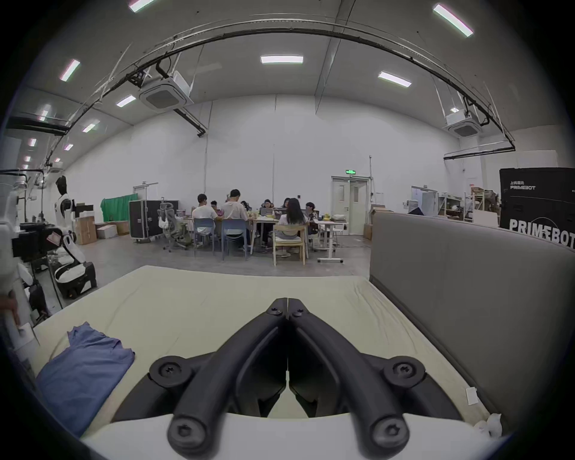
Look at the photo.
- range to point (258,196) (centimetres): 591.1
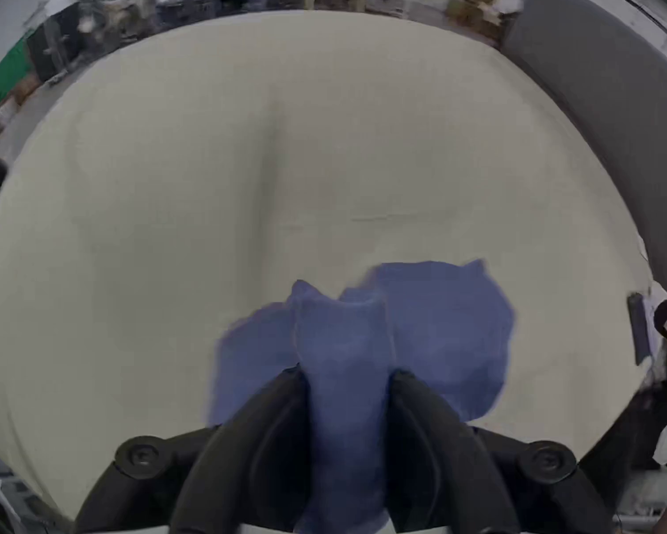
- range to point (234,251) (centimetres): 25.6
